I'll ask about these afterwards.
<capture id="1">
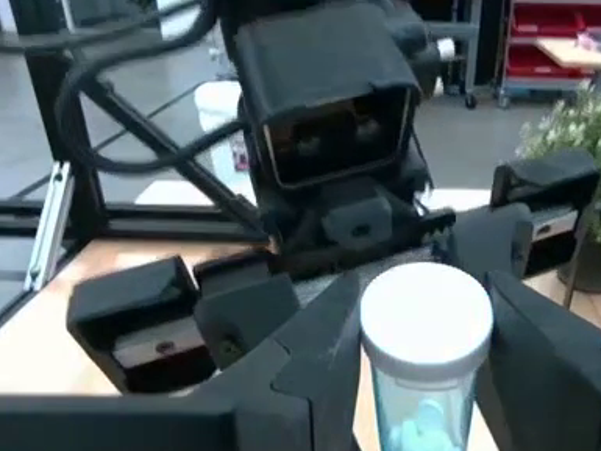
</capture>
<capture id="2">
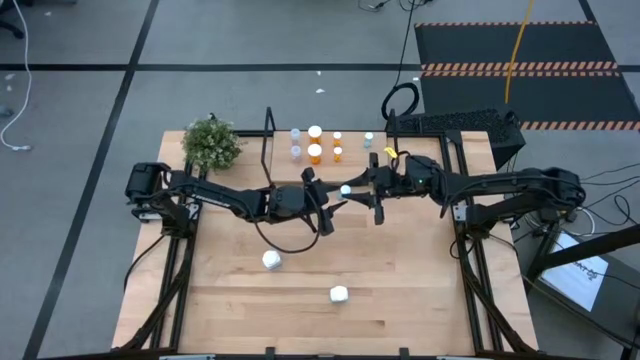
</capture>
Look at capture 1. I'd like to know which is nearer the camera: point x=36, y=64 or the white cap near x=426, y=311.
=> The white cap near x=426, y=311, I think.
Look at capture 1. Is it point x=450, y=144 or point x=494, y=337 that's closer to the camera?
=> Looks like point x=494, y=337.
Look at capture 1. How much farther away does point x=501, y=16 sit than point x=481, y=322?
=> Point x=501, y=16 is farther by 336.1 cm.
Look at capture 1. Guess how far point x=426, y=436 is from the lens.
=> Close to 10.6 cm.
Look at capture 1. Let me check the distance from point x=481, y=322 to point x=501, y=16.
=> It comes to 396.8 cm.
